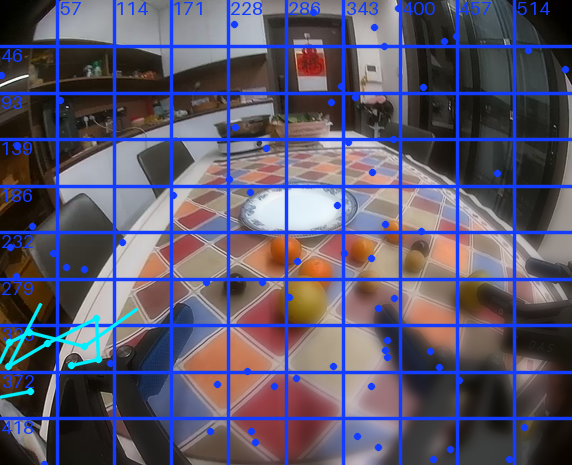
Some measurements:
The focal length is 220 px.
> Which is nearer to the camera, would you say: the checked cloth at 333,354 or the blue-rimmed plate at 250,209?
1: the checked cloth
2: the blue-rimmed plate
1
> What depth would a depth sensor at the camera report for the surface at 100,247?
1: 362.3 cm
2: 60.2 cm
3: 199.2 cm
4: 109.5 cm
2
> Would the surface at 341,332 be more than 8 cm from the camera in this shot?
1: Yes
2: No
1
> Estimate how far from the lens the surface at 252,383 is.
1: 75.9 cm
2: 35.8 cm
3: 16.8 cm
3
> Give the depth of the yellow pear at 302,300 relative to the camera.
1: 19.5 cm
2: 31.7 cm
1
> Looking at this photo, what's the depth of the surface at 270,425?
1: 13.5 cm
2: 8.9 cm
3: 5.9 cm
1
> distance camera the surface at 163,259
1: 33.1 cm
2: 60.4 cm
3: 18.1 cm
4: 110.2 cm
1
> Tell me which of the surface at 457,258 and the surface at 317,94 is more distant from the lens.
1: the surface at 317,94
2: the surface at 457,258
1
